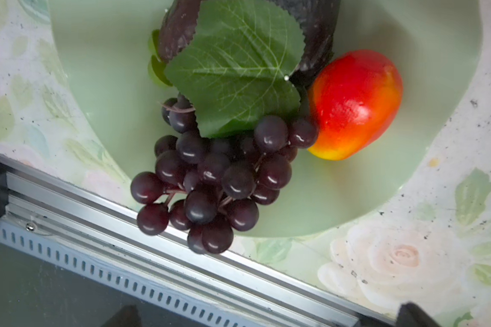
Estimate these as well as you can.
[request] Knock the leaf into the orange-red fruit near (355, 101): which way does the orange-red fruit near (355, 101) go on camera, left or right?
a: left b: right
[reply] b
[request] Should a rope on the orange-red fruit near (355, 101) be pulled leftwards to centre it in the frame?
a: yes b: no
[reply] a
